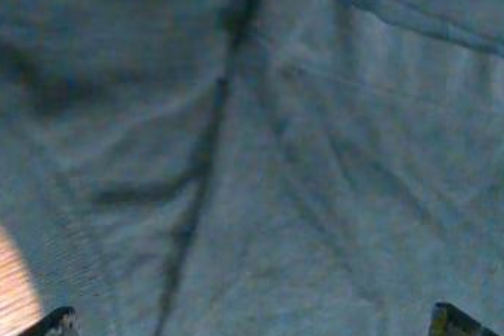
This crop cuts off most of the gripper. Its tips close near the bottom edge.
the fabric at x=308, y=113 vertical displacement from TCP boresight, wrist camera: up by 0.013 m
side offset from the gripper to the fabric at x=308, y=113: right by 0.017 m
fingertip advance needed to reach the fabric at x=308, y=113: 0.089 m
